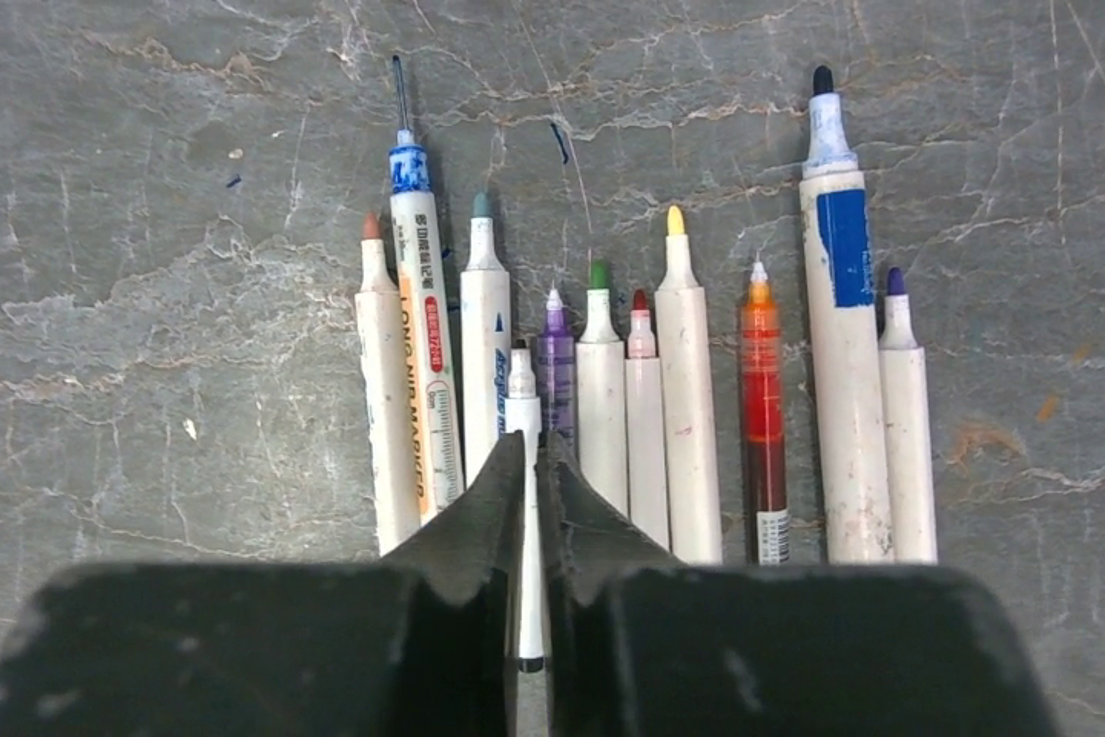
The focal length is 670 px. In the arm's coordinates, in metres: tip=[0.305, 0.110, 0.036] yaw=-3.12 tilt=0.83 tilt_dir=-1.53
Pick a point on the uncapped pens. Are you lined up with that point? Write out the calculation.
Uncapped pens: at (691, 415)
Spot straight below the gripper: (535, 428)
Gap right in the image ≈ 0.038 m
Gap up in the image ≈ 0.005 m
Image right, in the arm's axes = (cos(yaw), sin(yaw)) = (cos(-3.12), sin(-3.12)) = (-1.000, -0.022)
Image up, in the arm's axes = (-sin(yaw), cos(yaw)) = (0.022, -1.000)
Move = gap right × image right + gap up × image up = 0.038 × (-1.000, -0.022) + 0.005 × (0.022, -1.000) = (-0.038, -0.006) m
Target = tip + move = (0.305, 0.110) + (-0.038, -0.006) = (0.267, 0.104) m
Length of the move = √((-0.038)² + (-0.006)²) = 0.038 m
Lined up (within 0.02 m)? 0.038 ≥ 0.02, so no
